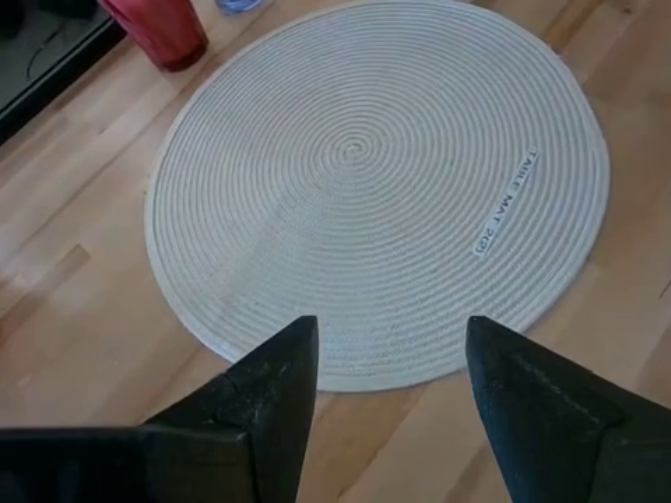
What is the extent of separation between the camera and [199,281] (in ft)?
1.15

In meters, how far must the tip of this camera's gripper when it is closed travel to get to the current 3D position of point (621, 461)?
0.06

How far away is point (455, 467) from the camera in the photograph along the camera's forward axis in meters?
0.25

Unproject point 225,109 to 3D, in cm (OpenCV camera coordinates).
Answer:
(-10.1, -13.1, 42.4)

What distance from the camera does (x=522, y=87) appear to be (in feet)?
1.16

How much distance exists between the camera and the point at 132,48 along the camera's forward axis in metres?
0.51

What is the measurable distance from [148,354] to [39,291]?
132 mm

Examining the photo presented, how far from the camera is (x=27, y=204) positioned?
439mm

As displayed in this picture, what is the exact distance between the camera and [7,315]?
1.268 ft

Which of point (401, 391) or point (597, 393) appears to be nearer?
point (597, 393)

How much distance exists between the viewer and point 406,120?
36.7 cm

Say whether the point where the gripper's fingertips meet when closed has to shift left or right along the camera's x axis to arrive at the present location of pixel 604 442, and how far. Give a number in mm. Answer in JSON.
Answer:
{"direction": "right", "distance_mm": 20}

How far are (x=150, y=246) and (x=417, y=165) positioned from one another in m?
0.23

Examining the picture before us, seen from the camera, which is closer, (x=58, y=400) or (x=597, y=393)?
(x=597, y=393)

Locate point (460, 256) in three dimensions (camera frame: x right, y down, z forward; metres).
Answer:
(0.085, 0.003, 0.305)

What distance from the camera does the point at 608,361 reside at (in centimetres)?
25.6

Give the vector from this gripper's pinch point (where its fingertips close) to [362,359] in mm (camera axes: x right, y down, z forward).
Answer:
(4, 50, 184)

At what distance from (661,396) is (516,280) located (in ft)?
0.33

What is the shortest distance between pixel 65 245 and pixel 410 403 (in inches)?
12.88

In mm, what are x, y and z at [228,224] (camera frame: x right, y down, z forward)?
(-85, -22, 366)

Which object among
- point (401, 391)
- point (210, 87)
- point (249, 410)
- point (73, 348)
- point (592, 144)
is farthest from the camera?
point (210, 87)

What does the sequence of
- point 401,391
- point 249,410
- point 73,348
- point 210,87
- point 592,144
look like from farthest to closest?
point 210,87 → point 73,348 → point 592,144 → point 401,391 → point 249,410

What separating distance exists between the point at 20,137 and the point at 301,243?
360 mm

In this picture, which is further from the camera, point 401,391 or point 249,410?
point 401,391

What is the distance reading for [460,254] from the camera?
1.003 feet

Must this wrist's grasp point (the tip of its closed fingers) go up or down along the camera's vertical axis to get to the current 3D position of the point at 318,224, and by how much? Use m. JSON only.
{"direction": "up", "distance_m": 0.041}

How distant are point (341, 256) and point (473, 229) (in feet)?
0.31
